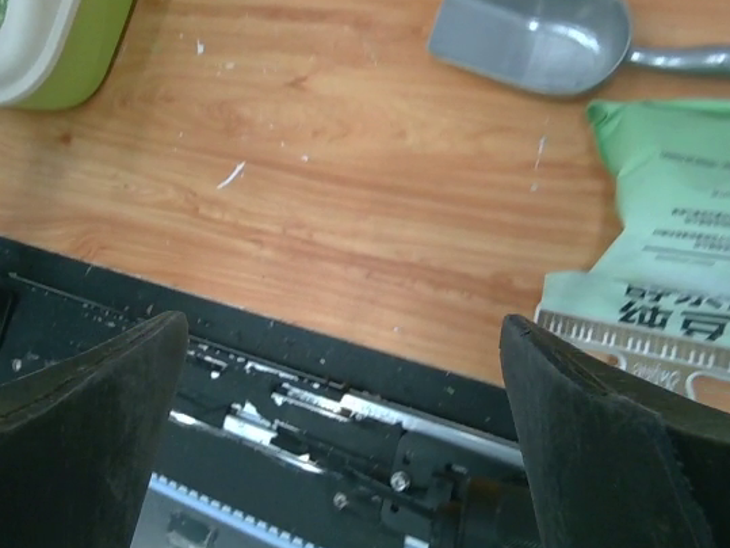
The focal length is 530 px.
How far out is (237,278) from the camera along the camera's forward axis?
1.492ft

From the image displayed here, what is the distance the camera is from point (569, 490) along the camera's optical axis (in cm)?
10.2

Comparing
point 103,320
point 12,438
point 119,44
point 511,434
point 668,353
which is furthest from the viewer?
point 119,44

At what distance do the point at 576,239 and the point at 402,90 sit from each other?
0.18m

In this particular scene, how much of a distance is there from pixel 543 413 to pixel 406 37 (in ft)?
1.27

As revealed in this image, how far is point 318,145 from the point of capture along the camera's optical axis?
1.459ft

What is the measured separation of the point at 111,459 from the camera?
0.349 ft

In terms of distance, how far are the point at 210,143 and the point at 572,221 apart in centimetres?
31.9

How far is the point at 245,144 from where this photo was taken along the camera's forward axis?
0.47 metres

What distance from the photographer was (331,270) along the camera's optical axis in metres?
0.43

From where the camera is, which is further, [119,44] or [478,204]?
[119,44]

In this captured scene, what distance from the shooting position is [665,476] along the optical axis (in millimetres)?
70

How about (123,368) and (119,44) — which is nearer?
(123,368)

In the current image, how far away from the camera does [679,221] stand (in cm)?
29.2

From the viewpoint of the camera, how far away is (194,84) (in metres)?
0.49

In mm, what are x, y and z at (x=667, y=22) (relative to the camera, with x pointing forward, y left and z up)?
(369, -217, 180)

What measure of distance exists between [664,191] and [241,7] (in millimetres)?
400

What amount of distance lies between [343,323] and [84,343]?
262 mm

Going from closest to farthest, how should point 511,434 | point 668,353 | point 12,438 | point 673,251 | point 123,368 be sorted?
point 12,438, point 123,368, point 673,251, point 668,353, point 511,434

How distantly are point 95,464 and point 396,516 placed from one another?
324mm

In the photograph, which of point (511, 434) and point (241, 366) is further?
point (241, 366)

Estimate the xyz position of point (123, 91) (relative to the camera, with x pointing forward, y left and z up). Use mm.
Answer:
(520, 242, 183)

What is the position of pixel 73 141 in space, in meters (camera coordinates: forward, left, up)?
(0.533, 0.299, 0.136)
